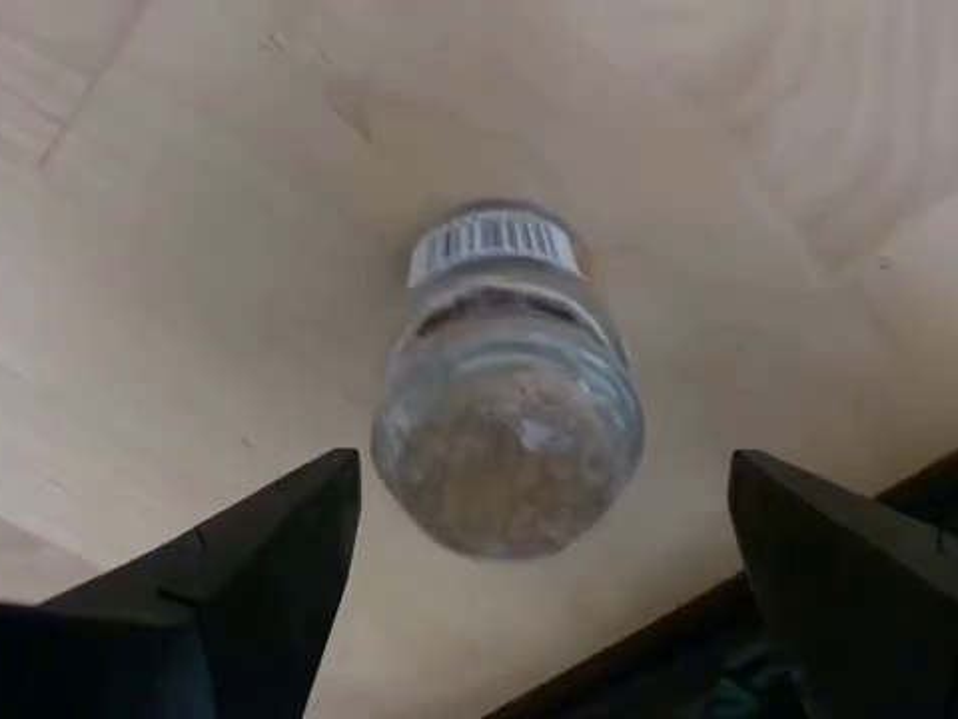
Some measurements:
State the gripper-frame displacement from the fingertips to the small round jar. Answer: left by 0.3 inches, up by 0.9 inches, back by 0.9 inches
